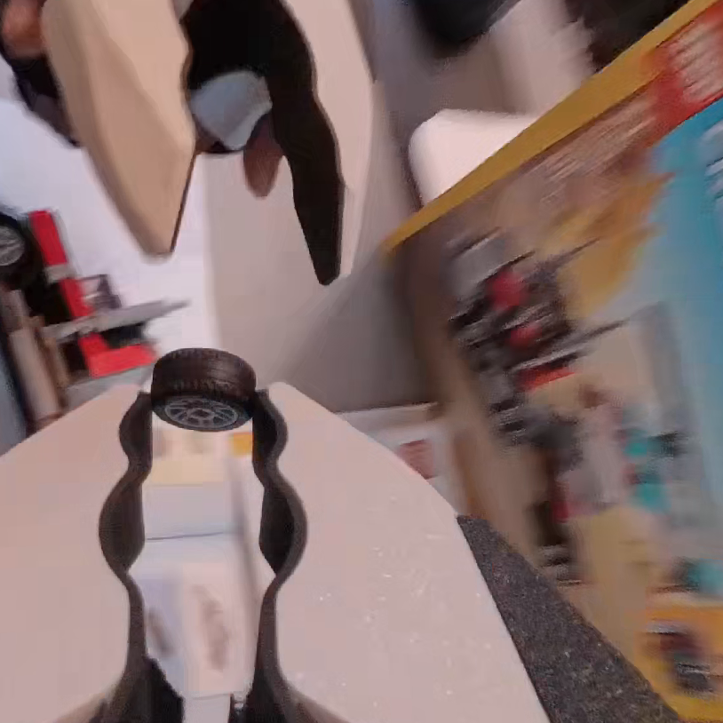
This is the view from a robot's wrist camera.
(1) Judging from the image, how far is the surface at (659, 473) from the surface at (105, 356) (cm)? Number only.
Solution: 21.8
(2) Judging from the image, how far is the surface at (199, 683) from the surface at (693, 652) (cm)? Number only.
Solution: 19.4
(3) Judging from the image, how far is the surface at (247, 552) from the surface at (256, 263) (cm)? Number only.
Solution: 14.3
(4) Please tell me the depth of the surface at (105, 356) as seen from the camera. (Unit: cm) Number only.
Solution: 24.7
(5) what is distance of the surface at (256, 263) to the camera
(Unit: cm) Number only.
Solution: 36.0
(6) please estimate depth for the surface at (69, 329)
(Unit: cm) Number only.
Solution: 24.4
